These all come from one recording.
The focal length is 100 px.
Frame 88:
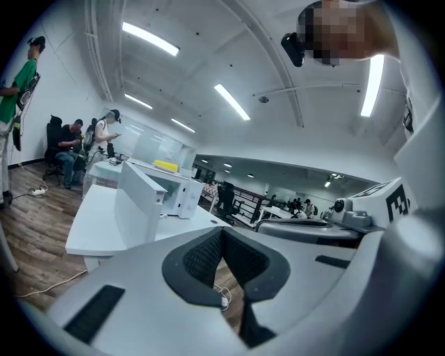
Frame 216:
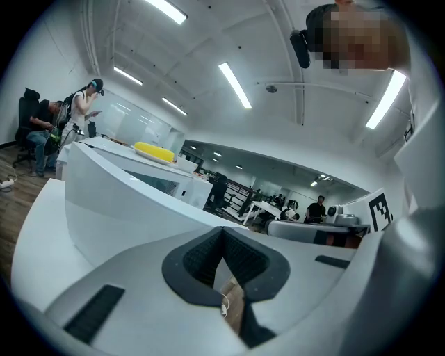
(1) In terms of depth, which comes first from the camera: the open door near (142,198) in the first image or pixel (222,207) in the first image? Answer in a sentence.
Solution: That would be the open door near (142,198) in the first image.
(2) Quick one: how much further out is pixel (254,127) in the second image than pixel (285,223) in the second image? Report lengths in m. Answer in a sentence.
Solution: Pixel (254,127) in the second image is farther by 3.18 m.
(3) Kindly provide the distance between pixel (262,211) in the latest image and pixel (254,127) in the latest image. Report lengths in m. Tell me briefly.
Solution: Somewhere around 3.01 m.
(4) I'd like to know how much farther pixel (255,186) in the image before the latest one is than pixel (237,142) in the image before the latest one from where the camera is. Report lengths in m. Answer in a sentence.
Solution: I'd say 1.00 m.
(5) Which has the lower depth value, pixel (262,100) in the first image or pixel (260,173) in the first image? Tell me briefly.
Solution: Should be pixel (262,100) in the first image.
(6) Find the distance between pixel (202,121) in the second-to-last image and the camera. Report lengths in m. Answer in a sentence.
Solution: Pixel (202,121) in the second-to-last image sits about 5.13 m away.
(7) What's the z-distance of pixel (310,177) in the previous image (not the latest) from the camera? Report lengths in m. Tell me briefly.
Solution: Around 4.22 m.
